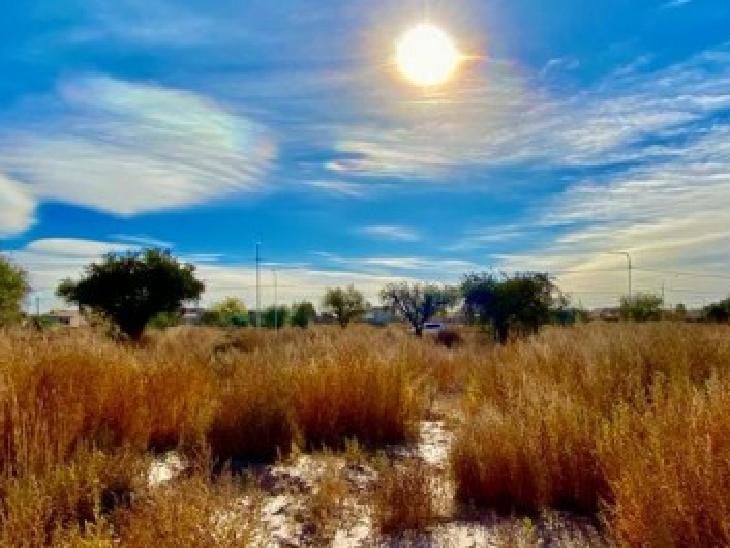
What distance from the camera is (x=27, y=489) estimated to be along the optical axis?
3.89m

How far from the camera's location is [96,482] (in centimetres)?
411

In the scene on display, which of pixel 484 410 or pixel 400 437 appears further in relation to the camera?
pixel 400 437

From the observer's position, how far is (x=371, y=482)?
543cm

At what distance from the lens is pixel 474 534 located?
4.27 meters

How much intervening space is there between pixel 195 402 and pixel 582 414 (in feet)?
14.1

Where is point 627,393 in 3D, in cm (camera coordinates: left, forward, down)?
(-295, 658, 136)

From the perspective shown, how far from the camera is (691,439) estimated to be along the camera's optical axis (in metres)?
3.65

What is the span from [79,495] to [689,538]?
384cm

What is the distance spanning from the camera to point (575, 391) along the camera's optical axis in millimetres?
6892

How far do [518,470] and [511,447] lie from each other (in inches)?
7.5

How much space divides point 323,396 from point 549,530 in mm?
3603

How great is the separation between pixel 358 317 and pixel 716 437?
52.2 m

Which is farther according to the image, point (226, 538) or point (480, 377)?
point (480, 377)

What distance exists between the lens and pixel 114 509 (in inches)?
172

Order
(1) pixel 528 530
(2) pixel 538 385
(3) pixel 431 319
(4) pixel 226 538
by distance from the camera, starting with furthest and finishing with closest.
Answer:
1. (3) pixel 431 319
2. (2) pixel 538 385
3. (1) pixel 528 530
4. (4) pixel 226 538

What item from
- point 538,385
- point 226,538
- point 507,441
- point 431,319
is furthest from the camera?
point 431,319

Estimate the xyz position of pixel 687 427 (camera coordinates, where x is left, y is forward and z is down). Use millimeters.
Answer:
(-2221, 3969, 1059)

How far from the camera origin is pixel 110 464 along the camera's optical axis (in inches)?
191

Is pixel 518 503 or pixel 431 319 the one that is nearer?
pixel 518 503

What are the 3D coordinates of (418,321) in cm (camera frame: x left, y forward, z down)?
(-433, 4796, 385)

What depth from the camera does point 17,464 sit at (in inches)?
177

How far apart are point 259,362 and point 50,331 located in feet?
8.03
